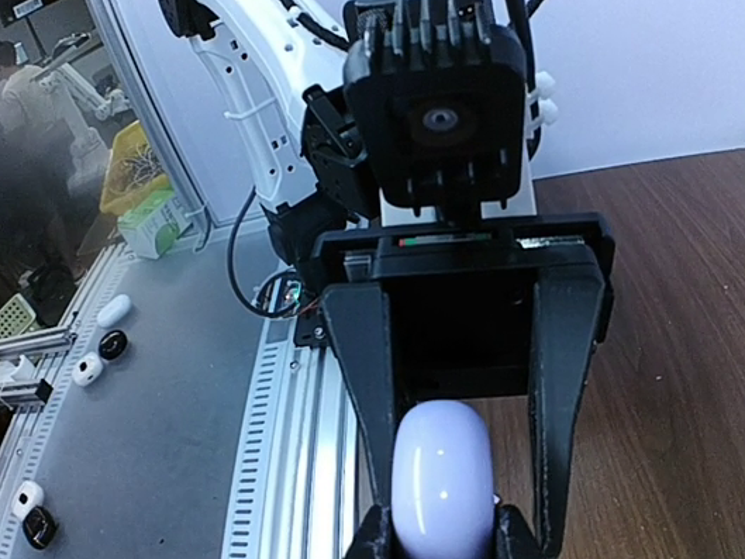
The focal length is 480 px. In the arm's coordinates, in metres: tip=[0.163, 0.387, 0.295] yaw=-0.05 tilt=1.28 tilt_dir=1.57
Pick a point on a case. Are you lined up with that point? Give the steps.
Case: at (444, 501)
Going straight down, the gripper lands at: (442, 530)
Offset right in the picture ≈ 0.004 m
Offset up in the picture ≈ -0.001 m
Picture right, in the arm's axes = (cos(yaw), sin(yaw)) = (cos(-0.05), sin(-0.05)) = (0.999, -0.050)
Picture up, in the arm's axes = (-sin(yaw), cos(yaw)) = (0.050, 0.999)
Move = offset right × picture right + offset up × picture up = 0.004 × (0.999, -0.050) + (-0.001) × (0.050, 0.999) = (0.004, -0.001) m
Target = tip + move = (0.163, 0.387) + (0.004, -0.001) = (0.167, 0.386) m
Distance to move = √(0.004² + (-0.001)²) = 0.004 m
Lined up (within 0.02 m)? 0.004 < 0.02, so yes
